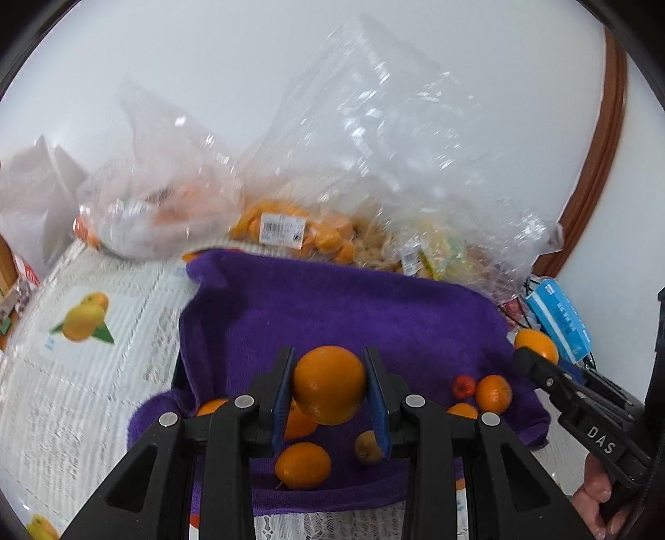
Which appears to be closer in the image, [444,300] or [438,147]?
[438,147]

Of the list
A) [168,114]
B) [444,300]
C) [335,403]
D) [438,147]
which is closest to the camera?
[335,403]

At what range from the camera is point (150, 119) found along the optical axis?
0.139 metres

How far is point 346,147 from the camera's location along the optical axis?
0.444ft

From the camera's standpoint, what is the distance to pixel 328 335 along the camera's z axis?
23.2 centimetres

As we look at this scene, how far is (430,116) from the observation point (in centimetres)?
21.4

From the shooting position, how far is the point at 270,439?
0.065m

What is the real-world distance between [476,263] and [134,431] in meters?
0.368

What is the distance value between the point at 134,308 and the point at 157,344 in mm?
52

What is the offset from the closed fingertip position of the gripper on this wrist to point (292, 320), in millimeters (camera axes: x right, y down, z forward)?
(-33, -5, 104)

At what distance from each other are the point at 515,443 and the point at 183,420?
10.7 centimetres

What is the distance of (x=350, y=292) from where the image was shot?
0.268 m

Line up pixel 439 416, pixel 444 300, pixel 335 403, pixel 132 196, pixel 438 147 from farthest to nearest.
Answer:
pixel 444 300
pixel 438 147
pixel 132 196
pixel 335 403
pixel 439 416

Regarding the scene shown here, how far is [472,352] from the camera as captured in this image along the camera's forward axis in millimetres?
258

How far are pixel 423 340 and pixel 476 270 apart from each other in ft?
0.398

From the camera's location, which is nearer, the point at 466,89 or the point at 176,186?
the point at 176,186

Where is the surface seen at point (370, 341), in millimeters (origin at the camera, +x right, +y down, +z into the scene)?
(40, 51, 238)

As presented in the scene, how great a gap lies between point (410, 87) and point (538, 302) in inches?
15.19

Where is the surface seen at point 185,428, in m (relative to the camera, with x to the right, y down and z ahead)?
(-0.047, 0.046, 0.066)

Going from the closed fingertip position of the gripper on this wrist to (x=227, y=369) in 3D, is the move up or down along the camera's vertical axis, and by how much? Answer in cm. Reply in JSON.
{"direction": "down", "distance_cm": 2.8}

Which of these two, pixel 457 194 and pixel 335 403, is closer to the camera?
pixel 335 403

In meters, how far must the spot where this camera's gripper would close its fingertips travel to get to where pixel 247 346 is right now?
0.097

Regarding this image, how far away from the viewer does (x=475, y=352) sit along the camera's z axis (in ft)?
0.846

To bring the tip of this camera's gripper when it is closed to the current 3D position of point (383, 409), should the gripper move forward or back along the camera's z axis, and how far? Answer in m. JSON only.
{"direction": "back", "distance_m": 0.055}

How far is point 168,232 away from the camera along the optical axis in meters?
0.213

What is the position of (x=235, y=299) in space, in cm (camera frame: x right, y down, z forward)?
(-8.4, 1.0, 22.2)
